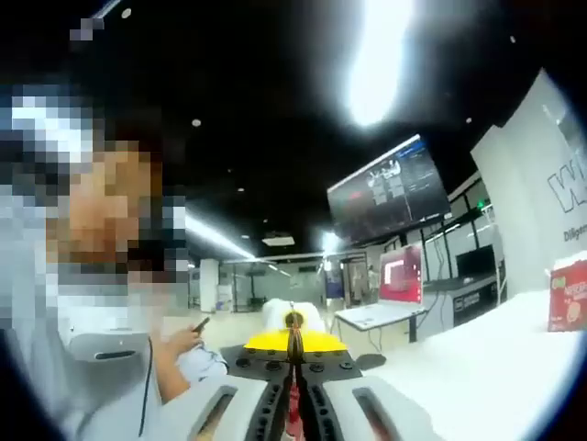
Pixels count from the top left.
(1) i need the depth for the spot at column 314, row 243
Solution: 5.39 metres
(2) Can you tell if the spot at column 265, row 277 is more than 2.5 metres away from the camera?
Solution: yes
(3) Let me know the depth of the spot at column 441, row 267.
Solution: 3.52 metres
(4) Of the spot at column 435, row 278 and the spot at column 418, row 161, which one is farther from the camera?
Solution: the spot at column 435, row 278
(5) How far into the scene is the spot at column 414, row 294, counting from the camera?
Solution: 0.59 metres
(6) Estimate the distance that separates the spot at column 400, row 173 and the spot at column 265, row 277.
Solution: 4.81 metres
